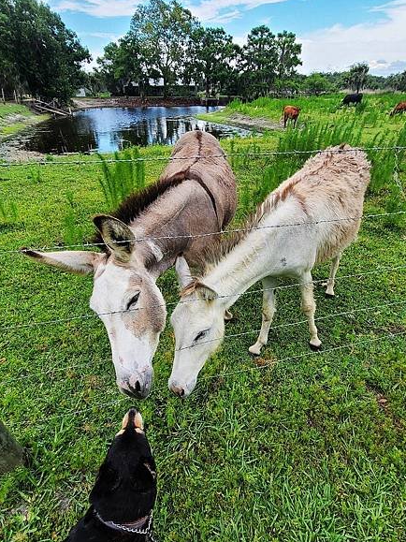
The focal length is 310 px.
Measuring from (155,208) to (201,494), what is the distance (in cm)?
211

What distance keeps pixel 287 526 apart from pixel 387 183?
6.70m

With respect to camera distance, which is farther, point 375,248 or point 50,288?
point 375,248

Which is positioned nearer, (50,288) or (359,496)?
(359,496)

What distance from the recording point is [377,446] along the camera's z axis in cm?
218

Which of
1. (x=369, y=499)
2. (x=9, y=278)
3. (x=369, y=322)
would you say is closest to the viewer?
(x=369, y=499)

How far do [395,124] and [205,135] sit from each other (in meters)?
12.3

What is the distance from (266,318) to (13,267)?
359 cm

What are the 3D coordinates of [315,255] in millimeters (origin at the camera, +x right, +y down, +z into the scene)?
(1078, -151, 2907)

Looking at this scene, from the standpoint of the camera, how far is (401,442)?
2209mm

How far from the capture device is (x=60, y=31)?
36.8 metres

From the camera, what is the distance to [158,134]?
20.0m

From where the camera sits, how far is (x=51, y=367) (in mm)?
2905

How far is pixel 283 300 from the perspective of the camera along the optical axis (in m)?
3.74

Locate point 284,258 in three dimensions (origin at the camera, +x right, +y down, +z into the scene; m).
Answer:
(0.69, -0.10, 2.56)

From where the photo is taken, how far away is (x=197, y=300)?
1996 mm

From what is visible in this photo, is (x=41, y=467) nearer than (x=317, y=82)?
Yes

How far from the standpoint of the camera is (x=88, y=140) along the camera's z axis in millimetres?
17623

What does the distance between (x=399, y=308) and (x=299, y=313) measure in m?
1.18

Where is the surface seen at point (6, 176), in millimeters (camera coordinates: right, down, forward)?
(-5424, -2601, 8479)

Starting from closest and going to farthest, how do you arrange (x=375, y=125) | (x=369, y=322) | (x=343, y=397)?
1. (x=343, y=397)
2. (x=369, y=322)
3. (x=375, y=125)

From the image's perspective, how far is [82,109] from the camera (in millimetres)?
41897

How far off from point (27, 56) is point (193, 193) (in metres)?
41.1
